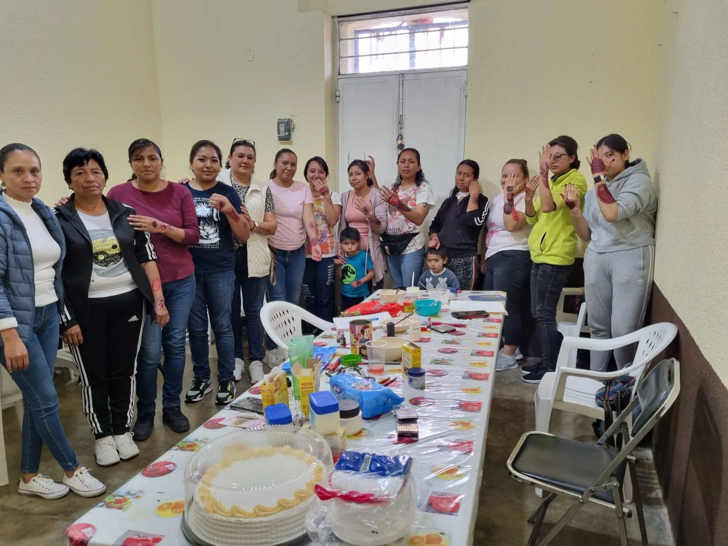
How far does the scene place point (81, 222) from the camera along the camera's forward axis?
2.00m

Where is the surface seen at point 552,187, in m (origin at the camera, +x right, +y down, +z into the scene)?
(1.21, -0.55, 3.05)

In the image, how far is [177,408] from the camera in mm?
2602

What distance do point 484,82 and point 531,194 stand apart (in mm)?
1083

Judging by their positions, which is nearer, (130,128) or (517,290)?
(517,290)

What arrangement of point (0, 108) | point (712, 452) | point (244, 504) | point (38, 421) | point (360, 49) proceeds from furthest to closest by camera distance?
1. point (360, 49)
2. point (0, 108)
3. point (38, 421)
4. point (712, 452)
5. point (244, 504)

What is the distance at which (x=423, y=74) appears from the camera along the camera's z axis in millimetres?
3896

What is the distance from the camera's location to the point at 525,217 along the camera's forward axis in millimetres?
3252

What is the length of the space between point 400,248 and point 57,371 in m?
2.66

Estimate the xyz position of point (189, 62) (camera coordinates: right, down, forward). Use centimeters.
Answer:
(-161, -195, 437)

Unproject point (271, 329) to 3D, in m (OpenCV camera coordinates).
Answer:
(-0.44, 0.27, 2.23)

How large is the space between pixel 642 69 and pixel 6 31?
4.42 meters

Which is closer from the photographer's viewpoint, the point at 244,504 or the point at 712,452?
the point at 244,504

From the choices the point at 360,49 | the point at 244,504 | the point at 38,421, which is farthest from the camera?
the point at 360,49

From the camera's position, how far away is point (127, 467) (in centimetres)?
223

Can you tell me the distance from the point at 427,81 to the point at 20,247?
125 inches

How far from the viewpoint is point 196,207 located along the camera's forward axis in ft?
8.54

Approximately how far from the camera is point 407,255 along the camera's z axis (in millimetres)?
3605

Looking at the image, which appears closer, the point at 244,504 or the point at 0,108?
the point at 244,504

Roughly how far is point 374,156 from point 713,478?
10.9 feet

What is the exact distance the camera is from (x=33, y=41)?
343 centimetres

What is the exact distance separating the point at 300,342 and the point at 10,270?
1095 millimetres

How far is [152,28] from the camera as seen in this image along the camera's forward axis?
4402 millimetres
